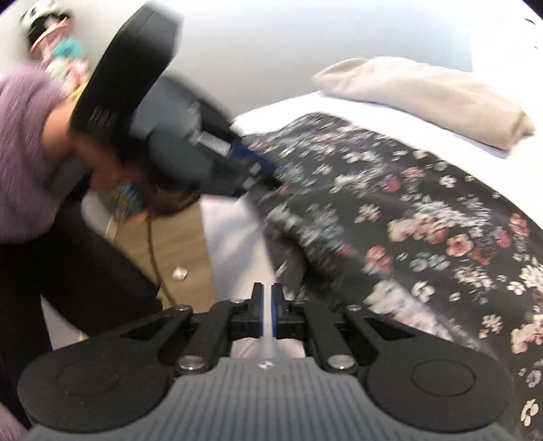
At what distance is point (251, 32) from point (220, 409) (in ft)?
5.300

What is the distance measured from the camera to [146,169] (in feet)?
0.480

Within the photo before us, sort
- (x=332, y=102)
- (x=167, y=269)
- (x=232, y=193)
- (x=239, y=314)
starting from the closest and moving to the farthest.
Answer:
1. (x=239, y=314)
2. (x=232, y=193)
3. (x=332, y=102)
4. (x=167, y=269)

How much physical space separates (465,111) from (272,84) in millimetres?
1342

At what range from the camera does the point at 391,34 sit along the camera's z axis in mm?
1261

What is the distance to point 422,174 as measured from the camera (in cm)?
24.7

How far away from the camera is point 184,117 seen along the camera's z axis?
159 millimetres

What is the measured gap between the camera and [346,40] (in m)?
1.267

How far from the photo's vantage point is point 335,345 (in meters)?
0.065

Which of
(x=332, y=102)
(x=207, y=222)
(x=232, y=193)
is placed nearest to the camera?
(x=232, y=193)

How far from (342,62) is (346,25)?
1.123 meters

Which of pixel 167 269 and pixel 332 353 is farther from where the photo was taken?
pixel 167 269

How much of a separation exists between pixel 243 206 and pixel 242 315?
0.221m

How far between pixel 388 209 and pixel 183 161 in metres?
0.181

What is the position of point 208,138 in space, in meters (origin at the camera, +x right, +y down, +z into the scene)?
(-0.050, -0.078, 0.206)

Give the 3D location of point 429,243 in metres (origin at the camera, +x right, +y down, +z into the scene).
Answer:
(0.136, 0.012, 0.183)

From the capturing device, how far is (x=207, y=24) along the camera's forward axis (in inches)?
41.72

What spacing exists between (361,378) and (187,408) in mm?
41

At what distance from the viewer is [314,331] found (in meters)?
0.074

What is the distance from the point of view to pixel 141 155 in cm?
14.1

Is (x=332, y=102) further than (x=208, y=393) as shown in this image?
Yes

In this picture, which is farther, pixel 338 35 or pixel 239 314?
pixel 338 35

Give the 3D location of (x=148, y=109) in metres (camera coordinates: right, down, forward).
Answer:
(-0.077, -0.078, 0.139)
